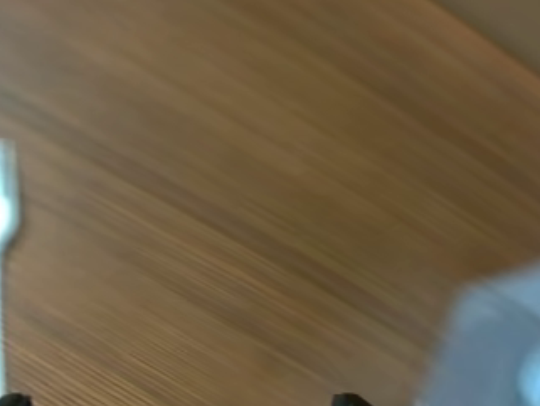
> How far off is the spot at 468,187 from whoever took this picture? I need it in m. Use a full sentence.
Along the camera's viewing axis, the spot at 468,187 is 0.373 metres out.
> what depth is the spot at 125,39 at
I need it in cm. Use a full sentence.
The spot at 125,39 has a depth from the camera of 31.7 centimetres.
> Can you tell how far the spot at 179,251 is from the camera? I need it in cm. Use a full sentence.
The distance from the camera to the spot at 179,251 is 28.9 centimetres.
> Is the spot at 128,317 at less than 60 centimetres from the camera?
Yes
